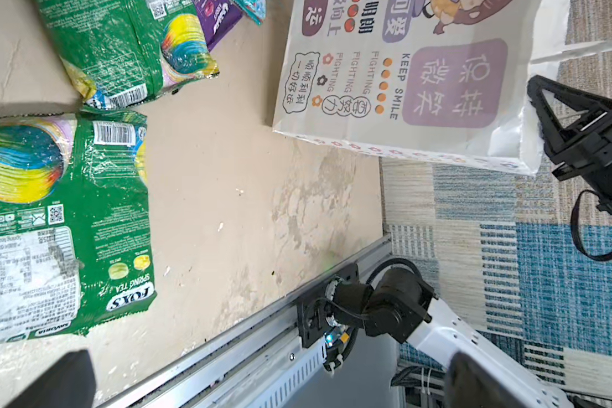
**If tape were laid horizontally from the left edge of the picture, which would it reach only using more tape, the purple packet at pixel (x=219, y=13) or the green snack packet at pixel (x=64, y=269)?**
the purple packet

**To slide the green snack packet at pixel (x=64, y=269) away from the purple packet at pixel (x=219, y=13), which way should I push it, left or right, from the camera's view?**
left

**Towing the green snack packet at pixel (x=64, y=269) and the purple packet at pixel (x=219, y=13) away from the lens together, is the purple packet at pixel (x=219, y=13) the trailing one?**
no

